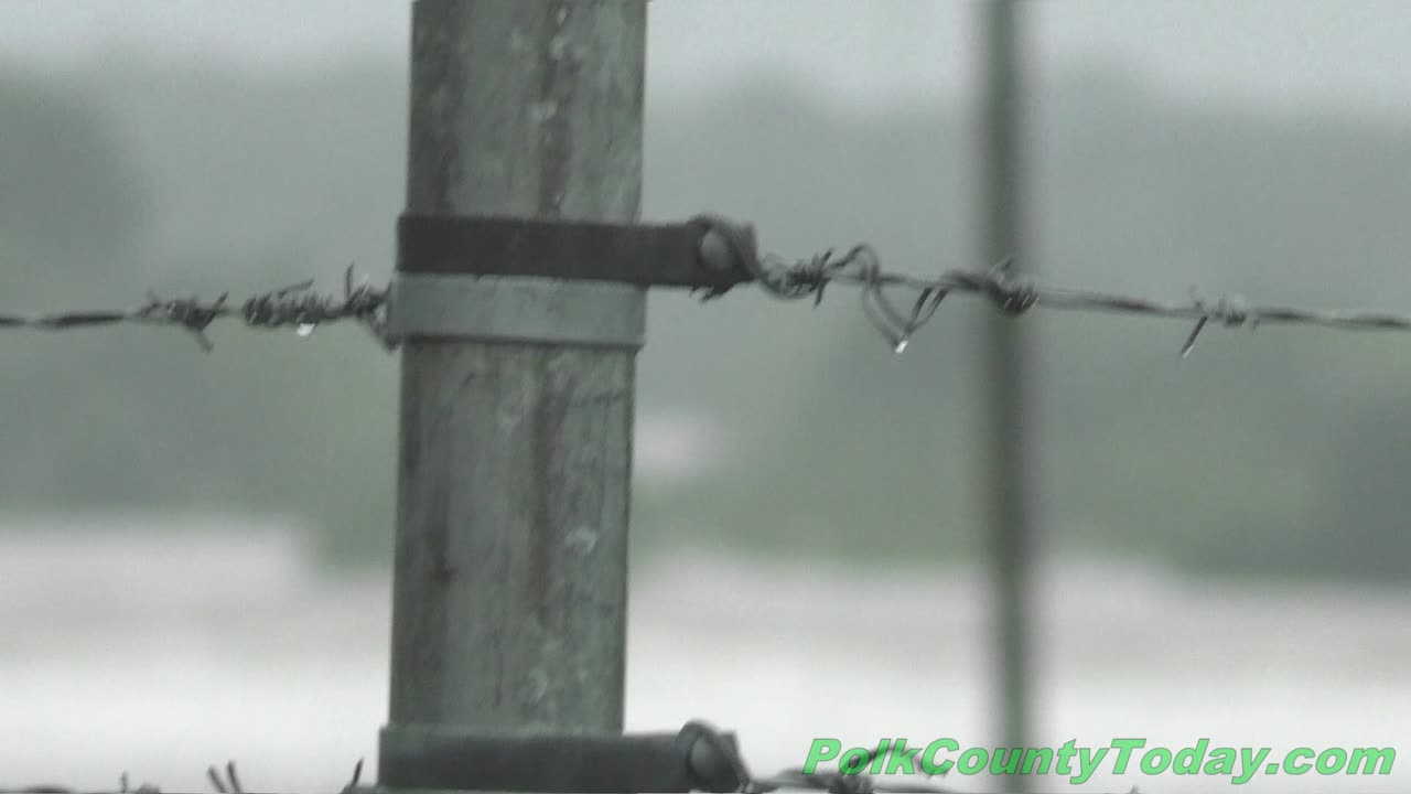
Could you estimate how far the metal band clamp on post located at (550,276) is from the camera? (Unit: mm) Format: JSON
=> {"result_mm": 823}
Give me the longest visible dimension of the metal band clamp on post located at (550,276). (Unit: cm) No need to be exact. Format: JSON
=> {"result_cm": 10}
